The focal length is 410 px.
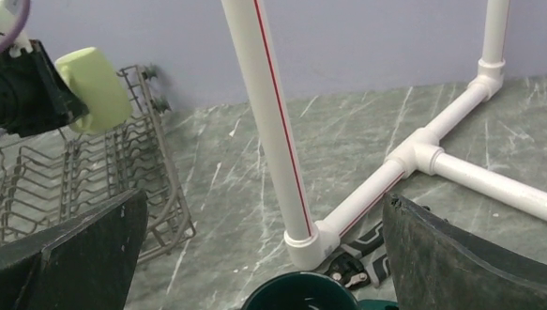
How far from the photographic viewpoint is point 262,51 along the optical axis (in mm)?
261

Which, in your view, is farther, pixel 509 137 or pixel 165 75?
pixel 165 75

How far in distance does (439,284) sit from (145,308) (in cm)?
38.2

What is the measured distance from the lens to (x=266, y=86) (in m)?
0.277

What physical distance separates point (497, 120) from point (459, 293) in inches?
20.34

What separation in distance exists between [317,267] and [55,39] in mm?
602

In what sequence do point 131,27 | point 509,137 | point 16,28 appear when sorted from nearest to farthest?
point 16,28 < point 509,137 < point 131,27

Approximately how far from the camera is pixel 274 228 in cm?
46.4

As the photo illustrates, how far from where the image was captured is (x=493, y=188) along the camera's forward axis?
41.4cm

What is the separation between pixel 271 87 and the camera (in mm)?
278

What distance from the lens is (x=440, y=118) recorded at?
511mm

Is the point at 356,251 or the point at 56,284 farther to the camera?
the point at 356,251

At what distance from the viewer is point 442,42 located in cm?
58.4

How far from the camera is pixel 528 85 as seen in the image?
1.876 ft

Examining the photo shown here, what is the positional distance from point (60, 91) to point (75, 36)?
0.255 metres

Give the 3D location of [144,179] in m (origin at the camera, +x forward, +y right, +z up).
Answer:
(0.588, -0.186, -0.036)

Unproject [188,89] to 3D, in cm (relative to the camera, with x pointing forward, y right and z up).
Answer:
(71.5, -15.0, 11.5)

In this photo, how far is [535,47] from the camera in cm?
56.3

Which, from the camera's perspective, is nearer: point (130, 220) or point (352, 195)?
point (130, 220)

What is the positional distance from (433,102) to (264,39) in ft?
1.339

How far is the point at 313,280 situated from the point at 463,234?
21.7 centimetres

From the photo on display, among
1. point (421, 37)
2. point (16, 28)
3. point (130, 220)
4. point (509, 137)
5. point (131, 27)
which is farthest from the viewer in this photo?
point (131, 27)

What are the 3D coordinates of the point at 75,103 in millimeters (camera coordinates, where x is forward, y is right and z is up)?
(510, -248, 64)
